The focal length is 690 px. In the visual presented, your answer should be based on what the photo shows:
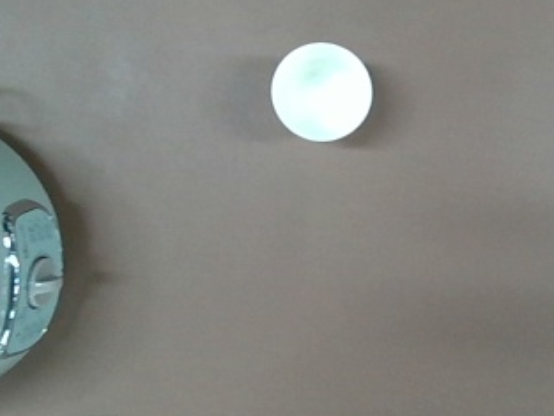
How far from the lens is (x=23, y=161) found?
61.8cm

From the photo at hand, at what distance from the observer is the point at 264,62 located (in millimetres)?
620

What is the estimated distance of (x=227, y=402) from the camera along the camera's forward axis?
64.9 cm

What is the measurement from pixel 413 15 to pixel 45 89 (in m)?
0.34

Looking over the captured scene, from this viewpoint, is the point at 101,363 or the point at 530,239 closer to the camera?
the point at 530,239

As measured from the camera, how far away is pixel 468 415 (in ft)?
2.06

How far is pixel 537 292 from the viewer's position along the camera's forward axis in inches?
24.20

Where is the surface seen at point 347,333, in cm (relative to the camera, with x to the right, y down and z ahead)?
(6.7, 11.6, 63.3)

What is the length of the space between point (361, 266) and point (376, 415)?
0.14 m

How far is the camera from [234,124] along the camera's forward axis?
627 millimetres

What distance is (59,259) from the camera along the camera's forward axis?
0.59 metres

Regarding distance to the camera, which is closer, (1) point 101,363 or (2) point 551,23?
(2) point 551,23

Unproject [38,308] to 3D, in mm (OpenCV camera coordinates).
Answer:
(-185, 79, 568)

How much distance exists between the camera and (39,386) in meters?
0.66

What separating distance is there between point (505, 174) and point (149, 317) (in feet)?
1.15

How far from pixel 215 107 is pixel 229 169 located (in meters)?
0.06

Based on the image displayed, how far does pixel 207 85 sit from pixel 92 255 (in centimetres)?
18.6

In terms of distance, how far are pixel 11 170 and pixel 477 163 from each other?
39.7cm

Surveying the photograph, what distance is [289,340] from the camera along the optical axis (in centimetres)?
63.9

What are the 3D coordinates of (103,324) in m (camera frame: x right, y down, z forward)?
(-0.156, 0.107, 0.653)

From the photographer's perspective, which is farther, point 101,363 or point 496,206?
point 101,363
